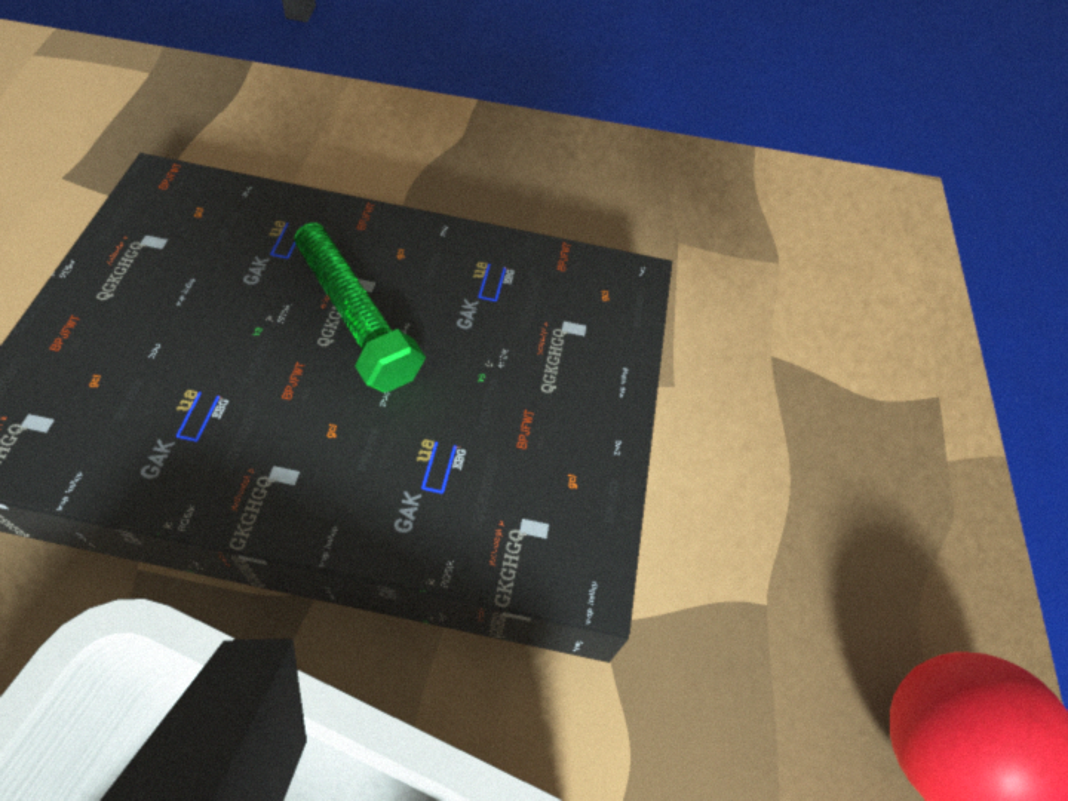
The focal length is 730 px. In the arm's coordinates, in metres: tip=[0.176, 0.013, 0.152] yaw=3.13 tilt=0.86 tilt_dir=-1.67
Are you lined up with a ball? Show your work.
Ball: pixel (979, 732)
Going straight down, the gripper lands at: (593, 765)
Gap right in the picture ≈ 0.081 m
Gap up in the picture ≈ 0.003 m
Picture right, in the arm's axes = (cos(yaw), sin(yaw)) = (cos(3.13), sin(3.13)) = (-1.000, 0.012)
Picture up, in the arm's axes = (-sin(yaw), cos(yaw)) = (-0.012, -1.000)
Move = gap right · picture right + gap up · picture up = 0.081 · (-1.000, 0.012) + 0.003 · (-0.012, -1.000) = (-0.081, -0.002) m
Goal = tip + move = (0.176, 0.013) + (-0.081, -0.002) = (0.095, 0.011) m
Distance to move = √((-0.081)² + (-0.002)²) = 0.081 m
Lined up (within 0.02 m)? 0.081 ≥ 0.02, so no
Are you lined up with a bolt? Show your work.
Bolt: pixel (380, 344)
Going straight down, the gripper lands at: (593, 765)
Gap right in the picture ≈ -0.057 m
Gap up in the picture ≈ 0.096 m
Picture right, in the arm's axes = (cos(yaw), sin(yaw)) = (cos(3.13), sin(3.13)) = (-1.000, 0.012)
Picture up, in the arm's axes = (-sin(yaw), cos(yaw)) = (-0.012, -1.000)
Move = gap right · picture right + gap up · picture up = -0.057 · (-1.000, 0.012) + 0.096 · (-0.012, -1.000) = (0.056, -0.097) m
Goal = tip + move = (0.176, 0.013) + (0.056, -0.097) = (0.232, -0.084) m
Distance to move = √(0.056² + (-0.097)²) = 0.112 m
Lined up (within 0.02 m)? 0.112 ≥ 0.02, so no
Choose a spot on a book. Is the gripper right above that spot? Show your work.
Book: pixel (316, 470)
Going straight down, the gripper lands at: (593, 765)
Gap right in the picture ≈ -0.073 m
Gap up in the picture ≈ 0.067 m
Picture right, in the arm's axes = (cos(yaw), sin(yaw)) = (cos(3.13), sin(3.13)) = (-1.000, 0.012)
Picture up, in the arm's axes = (-sin(yaw), cos(yaw)) = (-0.012, -1.000)
Move = gap right · picture right + gap up · picture up = -0.073 · (-1.000, 0.012) + 0.067 · (-0.012, -1.000) = (0.072, -0.068) m
Goal = tip + move = (0.176, 0.013) + (0.072, -0.068) = (0.248, -0.055) m
Distance to move = √(0.072² + (-0.068)²) = 0.099 m
Lined up (within 0.02 m)? 0.099 ≥ 0.02, so no
